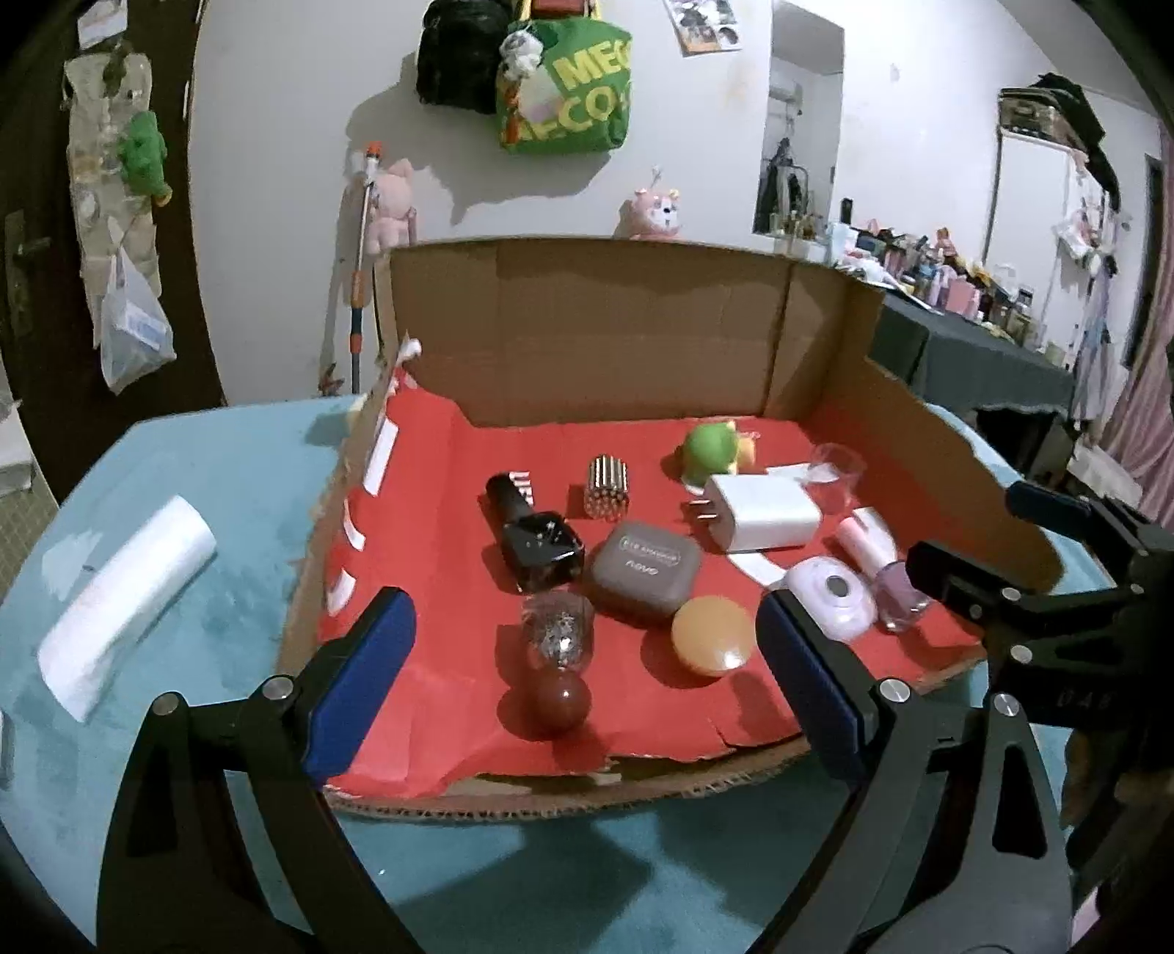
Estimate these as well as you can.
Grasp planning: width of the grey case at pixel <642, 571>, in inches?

It measures about 1.9 inches.

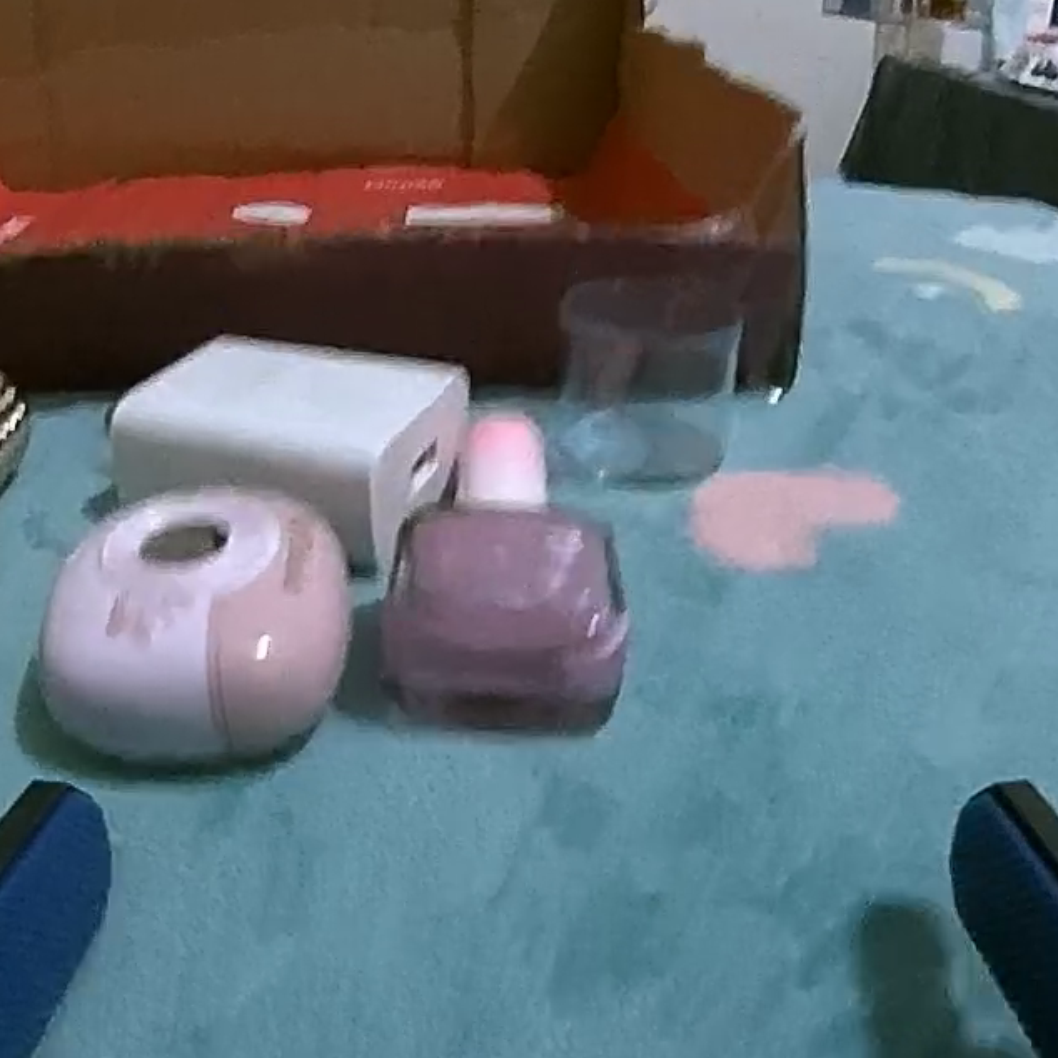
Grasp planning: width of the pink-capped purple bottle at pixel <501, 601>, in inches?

It measures about 1.3 inches.

